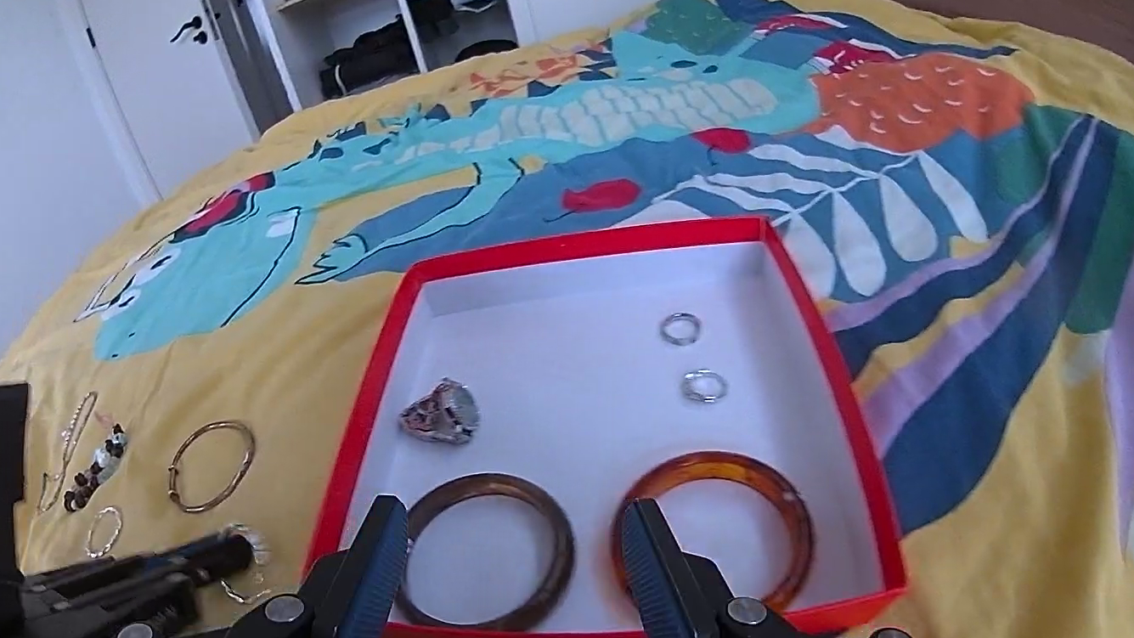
Operator: how far and which way, in camera directions (left/right, up/down, forward/back), is the tray at x=547, y=327 from the silver charm at x=443, y=414? Measure in mm.
Robot: Right by 51 mm / up by 45 mm / forward by 42 mm.
Operator: Hey, can you tell me if the silver charm is narrower than 70 mm? Reply YES or NO.
Robot: YES.
